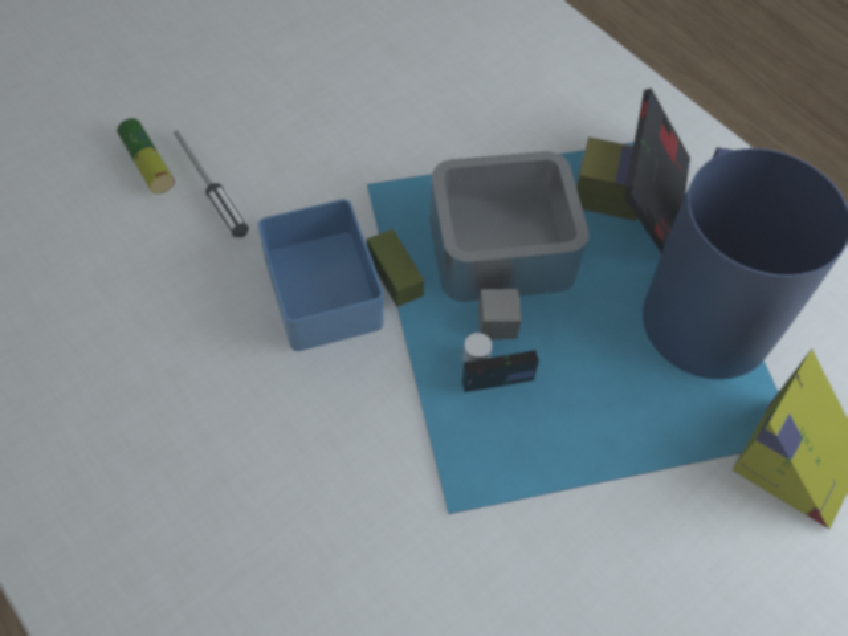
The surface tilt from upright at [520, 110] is 90°.
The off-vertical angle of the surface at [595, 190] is 0°.
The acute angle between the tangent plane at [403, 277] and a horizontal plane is 0°.
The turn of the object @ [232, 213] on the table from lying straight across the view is 58°.
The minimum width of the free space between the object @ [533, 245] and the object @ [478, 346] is 0.041 m.
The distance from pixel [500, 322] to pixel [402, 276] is 0.081 m.
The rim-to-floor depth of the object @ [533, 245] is 0.044 m.
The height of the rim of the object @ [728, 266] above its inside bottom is 0.129 m.
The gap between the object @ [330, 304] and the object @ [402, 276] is 0.004 m.
